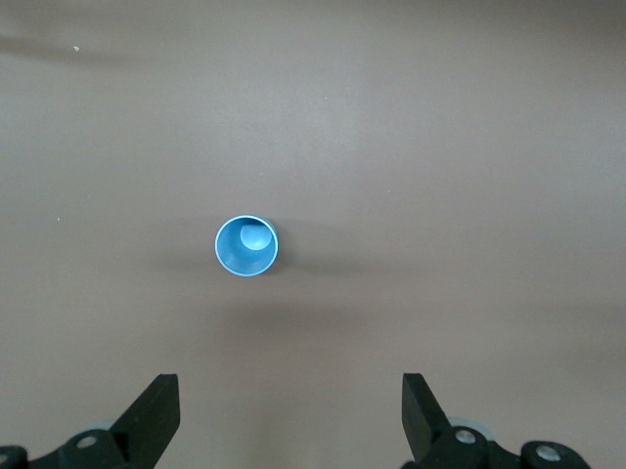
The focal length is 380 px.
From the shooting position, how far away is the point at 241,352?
613mm

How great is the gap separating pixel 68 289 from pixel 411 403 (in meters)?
0.612

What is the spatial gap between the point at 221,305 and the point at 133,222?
0.183 metres

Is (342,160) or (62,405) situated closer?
(342,160)

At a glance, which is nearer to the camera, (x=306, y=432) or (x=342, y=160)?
(x=342, y=160)

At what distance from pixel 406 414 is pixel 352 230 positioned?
0.447 m

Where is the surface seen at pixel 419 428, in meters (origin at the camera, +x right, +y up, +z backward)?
(0.034, -0.062, -0.124)

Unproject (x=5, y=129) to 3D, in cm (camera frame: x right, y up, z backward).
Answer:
(-44.0, 15.5, -53.3)

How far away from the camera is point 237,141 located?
550 millimetres

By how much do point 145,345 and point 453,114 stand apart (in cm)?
59.4

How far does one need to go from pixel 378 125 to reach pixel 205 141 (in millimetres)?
251

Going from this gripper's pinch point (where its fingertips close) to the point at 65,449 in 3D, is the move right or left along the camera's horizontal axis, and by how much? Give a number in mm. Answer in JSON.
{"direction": "left", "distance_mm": 57}

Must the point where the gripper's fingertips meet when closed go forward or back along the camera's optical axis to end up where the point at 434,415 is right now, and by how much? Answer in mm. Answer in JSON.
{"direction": "back", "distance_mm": 48}

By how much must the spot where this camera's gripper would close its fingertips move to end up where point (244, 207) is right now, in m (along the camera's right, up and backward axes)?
(-0.098, 0.109, -0.405)

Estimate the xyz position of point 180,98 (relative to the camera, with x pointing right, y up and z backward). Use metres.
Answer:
(-0.192, 0.199, -0.534)

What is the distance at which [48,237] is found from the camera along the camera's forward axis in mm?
565

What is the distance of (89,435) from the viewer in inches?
4.18

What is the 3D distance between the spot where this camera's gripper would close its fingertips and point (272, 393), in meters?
0.508

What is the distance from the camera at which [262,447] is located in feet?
2.128

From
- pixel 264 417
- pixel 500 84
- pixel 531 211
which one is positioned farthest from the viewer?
pixel 264 417

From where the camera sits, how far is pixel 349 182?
1.863 feet

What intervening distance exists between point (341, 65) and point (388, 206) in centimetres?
21.4

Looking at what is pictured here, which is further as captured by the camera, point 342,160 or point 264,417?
point 264,417

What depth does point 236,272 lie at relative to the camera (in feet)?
1.664

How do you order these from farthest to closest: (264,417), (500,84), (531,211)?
(264,417)
(531,211)
(500,84)

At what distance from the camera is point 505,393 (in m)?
0.645

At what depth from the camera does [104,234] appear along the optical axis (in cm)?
56.8
